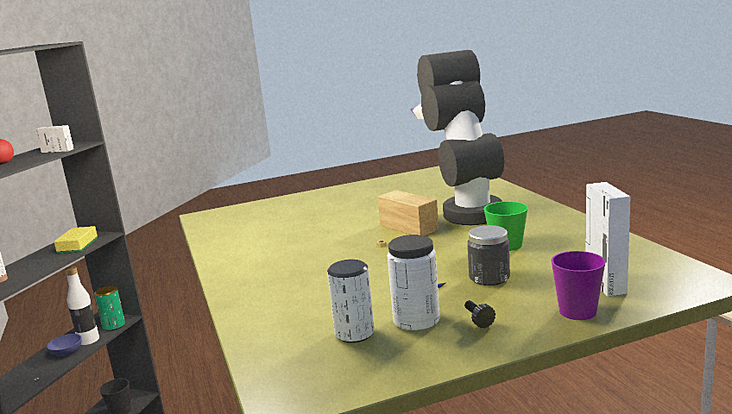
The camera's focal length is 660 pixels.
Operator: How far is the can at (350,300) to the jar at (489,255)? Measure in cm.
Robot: roughly 29.8 centimeters
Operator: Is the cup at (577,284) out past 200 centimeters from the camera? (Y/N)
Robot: N
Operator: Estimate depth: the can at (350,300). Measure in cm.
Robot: That's 103.6 centimeters.
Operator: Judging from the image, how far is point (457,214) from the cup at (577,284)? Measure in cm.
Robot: It's about 51.9 centimeters.
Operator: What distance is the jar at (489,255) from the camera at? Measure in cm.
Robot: I'd say 119.2 centimeters.
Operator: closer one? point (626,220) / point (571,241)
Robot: I'd say point (626,220).
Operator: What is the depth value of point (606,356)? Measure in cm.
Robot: Point (606,356) sits about 262.3 centimeters away.
